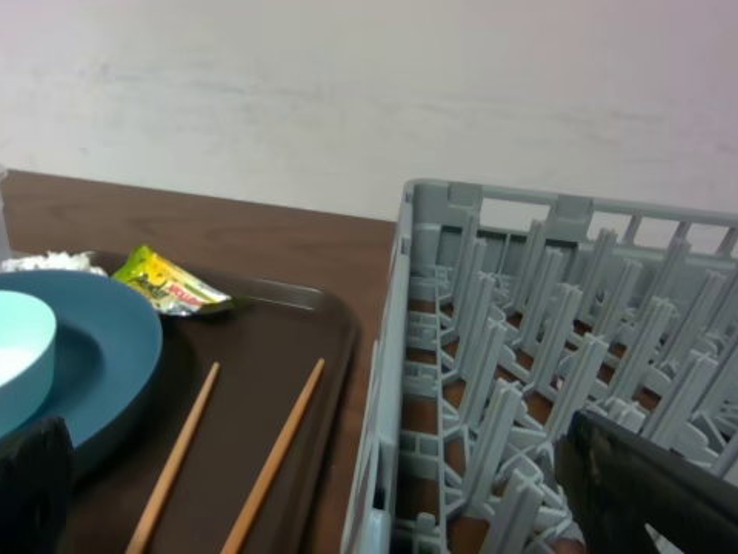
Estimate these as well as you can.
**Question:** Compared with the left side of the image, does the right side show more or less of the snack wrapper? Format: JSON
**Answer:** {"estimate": "less"}

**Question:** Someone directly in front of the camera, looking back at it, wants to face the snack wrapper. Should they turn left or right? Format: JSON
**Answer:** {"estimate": "right"}

